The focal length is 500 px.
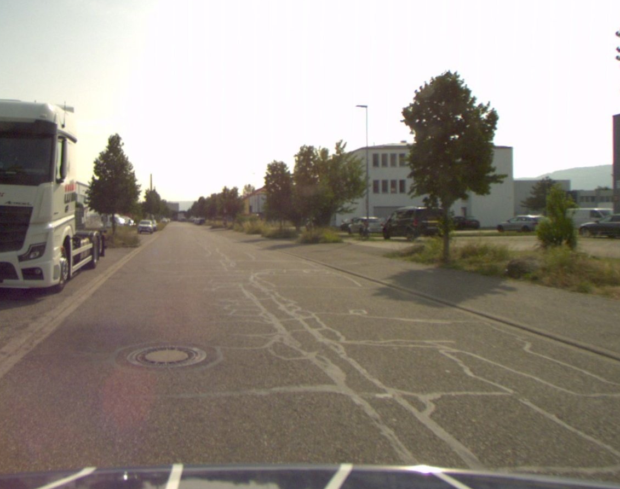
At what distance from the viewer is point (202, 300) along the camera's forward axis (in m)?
9.91

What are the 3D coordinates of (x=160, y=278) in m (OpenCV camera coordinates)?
(-4.03, 0.92, 12.83)

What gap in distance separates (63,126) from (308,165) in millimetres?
22442

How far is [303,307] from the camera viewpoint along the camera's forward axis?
374 inches

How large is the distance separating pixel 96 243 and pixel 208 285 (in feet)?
13.1

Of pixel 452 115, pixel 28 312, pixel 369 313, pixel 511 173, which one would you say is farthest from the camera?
pixel 511 173

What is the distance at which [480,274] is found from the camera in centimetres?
1476

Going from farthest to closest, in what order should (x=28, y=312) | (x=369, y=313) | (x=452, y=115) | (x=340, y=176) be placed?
(x=340, y=176)
(x=452, y=115)
(x=369, y=313)
(x=28, y=312)

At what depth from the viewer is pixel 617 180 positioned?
38238 mm

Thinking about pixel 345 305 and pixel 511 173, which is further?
pixel 511 173

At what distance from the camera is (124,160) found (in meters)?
25.0

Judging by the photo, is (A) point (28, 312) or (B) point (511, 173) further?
(B) point (511, 173)

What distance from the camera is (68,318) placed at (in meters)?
7.58

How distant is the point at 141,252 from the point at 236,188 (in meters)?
49.8

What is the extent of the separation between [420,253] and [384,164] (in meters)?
49.4

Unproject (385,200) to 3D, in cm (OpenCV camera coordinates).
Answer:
(780, -520, 6182)

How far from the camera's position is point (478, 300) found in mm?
10955

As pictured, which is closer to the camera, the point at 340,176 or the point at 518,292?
the point at 518,292

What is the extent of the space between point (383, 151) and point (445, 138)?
156 feet

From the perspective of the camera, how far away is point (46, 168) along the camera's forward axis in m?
7.86

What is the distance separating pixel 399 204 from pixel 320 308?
53805 mm

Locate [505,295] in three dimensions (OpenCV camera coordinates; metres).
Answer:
(3.70, 0.98, 11.56)

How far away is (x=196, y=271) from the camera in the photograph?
1498 cm
